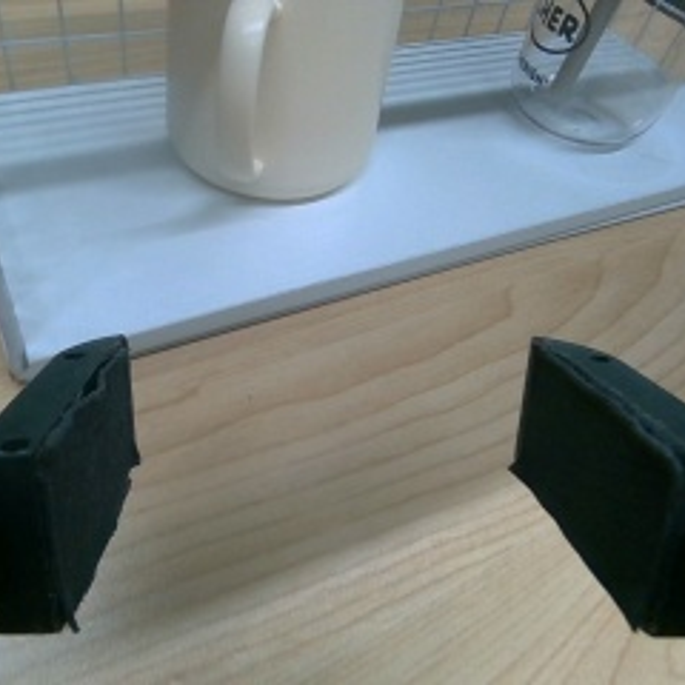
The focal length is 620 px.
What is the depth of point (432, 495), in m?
0.187
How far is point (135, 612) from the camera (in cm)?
15.6
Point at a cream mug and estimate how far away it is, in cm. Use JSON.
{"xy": [281, 64], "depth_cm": 19.5}
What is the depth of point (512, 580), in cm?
17.2
